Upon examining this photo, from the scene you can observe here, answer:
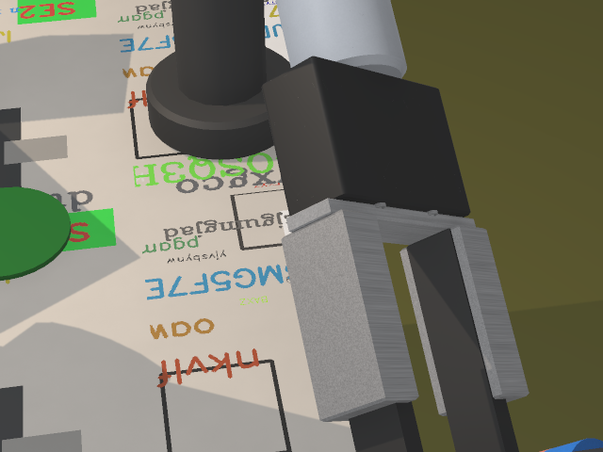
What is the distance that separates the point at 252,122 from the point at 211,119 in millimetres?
30

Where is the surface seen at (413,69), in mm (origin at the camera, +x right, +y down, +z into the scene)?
(180, -254, 2167)

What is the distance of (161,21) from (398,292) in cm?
73.6

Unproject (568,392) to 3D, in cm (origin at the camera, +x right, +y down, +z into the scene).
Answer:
(32.9, 20.5, 165.0)

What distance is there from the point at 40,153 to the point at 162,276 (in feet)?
0.552

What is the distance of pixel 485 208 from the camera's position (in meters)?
1.909

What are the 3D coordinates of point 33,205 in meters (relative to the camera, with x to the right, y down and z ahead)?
(-0.191, -0.014, 0.957)

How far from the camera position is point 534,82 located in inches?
84.12

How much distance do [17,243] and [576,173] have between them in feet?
3.941

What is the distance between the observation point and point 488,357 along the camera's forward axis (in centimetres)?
53.1

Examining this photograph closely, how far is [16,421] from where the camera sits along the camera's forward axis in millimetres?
813

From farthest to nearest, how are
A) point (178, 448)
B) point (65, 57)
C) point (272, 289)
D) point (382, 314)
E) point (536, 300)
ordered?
1. point (536, 300)
2. point (65, 57)
3. point (272, 289)
4. point (178, 448)
5. point (382, 314)

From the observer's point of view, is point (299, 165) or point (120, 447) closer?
point (299, 165)

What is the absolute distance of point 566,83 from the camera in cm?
213.4

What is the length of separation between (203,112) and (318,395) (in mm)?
522

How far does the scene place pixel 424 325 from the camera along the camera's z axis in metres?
0.554

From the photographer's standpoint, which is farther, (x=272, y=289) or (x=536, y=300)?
(x=536, y=300)

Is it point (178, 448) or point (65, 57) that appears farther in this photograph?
point (65, 57)

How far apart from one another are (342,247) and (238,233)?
17.86 inches

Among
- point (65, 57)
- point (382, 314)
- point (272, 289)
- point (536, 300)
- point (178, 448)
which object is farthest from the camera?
point (536, 300)

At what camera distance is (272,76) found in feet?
3.344

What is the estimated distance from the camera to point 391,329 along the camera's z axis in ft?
1.599

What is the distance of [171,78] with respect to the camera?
3.343 feet
